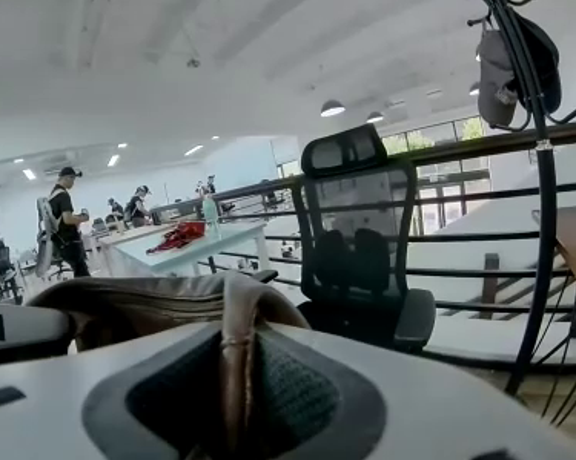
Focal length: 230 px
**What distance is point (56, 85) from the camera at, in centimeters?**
193.3 centimeters

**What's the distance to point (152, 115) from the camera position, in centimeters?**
324.3 centimeters

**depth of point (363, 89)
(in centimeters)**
456.1 centimeters

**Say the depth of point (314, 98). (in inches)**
191.8 inches

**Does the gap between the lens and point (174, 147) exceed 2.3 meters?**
yes

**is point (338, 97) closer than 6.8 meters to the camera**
yes

